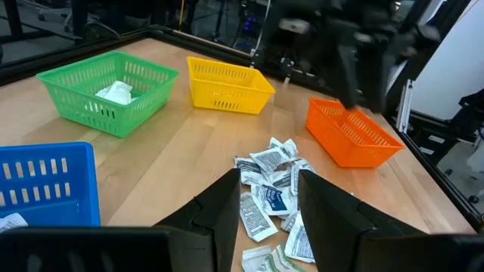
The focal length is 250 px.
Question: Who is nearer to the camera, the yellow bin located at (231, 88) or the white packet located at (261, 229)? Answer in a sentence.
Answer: Of the yellow bin located at (231, 88) and the white packet located at (261, 229), nearest the camera position is the white packet.

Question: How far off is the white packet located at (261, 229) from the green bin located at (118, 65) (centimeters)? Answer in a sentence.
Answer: The segment joining the green bin located at (118, 65) and the white packet located at (261, 229) has a length of 34.2 centimeters.

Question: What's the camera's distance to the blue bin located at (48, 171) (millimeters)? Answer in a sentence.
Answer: Measured from the camera, the blue bin located at (48, 171) is 197 millimeters away.

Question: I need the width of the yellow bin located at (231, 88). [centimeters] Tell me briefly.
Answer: The yellow bin located at (231, 88) measures 14.9 centimeters across.

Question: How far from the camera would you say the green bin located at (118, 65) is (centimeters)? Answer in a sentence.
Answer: In this image, the depth of the green bin located at (118, 65) is roughly 39.6 centimeters.

